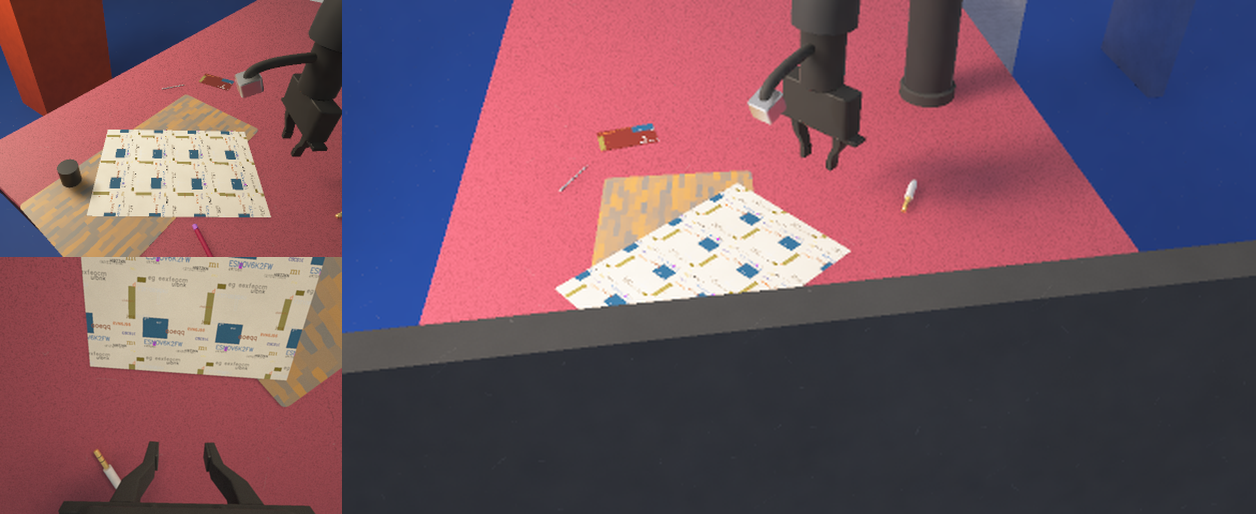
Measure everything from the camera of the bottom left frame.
**Still short of the plug after the jaws advance 9.3 centimeters straight ahead? (yes/no)**
No

**how far to strafe and how far to raise or lower to aim at the plug
[centimeters]**
8.8 centimeters left, 8.4 centimeters down

